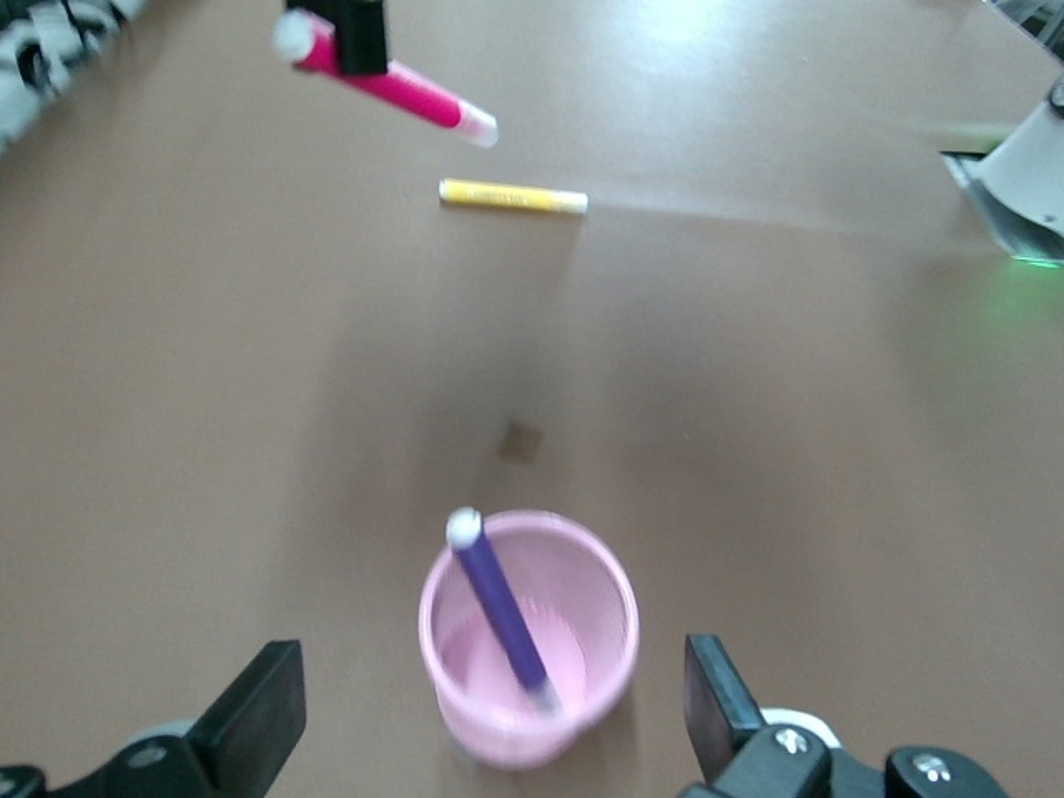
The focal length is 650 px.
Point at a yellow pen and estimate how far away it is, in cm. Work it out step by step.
Position in the image: (512, 197)
Opposite edges: (438, 191), (588, 203)
Size in the image = sqrt((588 - 438)^2 + (203 - 191)^2) = 150 px
True size ≈ 13.7 cm
Distance from the camera = focal length * true size / size in the image = 650 * 13.7 / 150 = 59.4 cm
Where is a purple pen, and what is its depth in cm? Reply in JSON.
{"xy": [497, 607], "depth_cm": 27.0}
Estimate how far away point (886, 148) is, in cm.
74.3
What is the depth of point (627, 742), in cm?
33.0
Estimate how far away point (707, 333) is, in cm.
52.0
